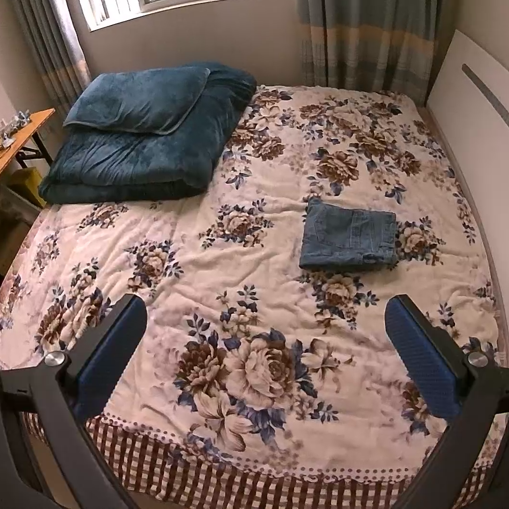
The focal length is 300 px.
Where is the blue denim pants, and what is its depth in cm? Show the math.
Location: (349, 237)
Endpoints: (303, 232), (396, 245)
Size in pixels = sqrt((396 - 303)^2 + (245 - 232)^2) = 94 px
Real size ≈ 29.8 cm
Depth = focal length * real size / size in pixels = 300 * 29.8 / 94 = 95.1 cm
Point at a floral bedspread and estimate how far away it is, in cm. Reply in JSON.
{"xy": [214, 268], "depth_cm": 90.5}
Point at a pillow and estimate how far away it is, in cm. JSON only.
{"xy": [138, 99], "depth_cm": 117.7}
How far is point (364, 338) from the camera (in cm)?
73.4
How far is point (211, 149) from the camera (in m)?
1.17
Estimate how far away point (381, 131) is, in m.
1.26
